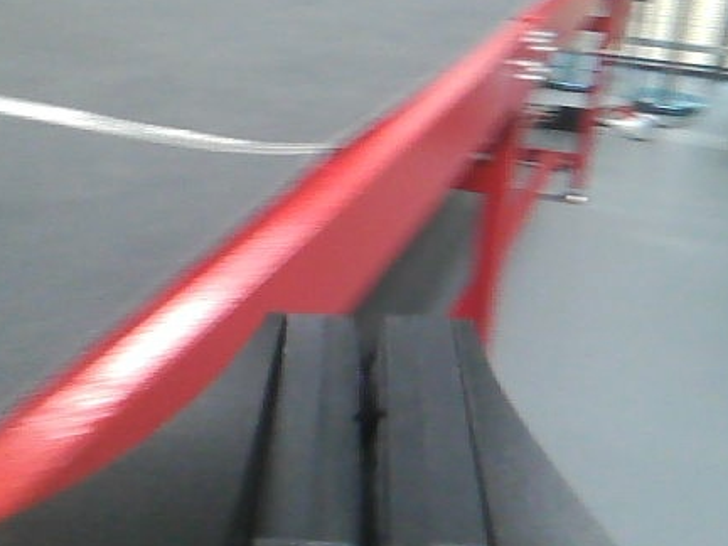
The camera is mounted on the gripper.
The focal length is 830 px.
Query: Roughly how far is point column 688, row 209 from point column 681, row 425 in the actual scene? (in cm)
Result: 109.9 cm
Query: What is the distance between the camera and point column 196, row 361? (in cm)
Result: 37.4 cm
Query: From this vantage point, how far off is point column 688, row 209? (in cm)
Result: 253.3 cm
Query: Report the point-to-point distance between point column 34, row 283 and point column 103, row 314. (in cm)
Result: 3.9 cm
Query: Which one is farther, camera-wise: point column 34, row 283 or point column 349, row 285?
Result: Point column 349, row 285
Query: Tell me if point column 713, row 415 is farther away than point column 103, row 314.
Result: Yep
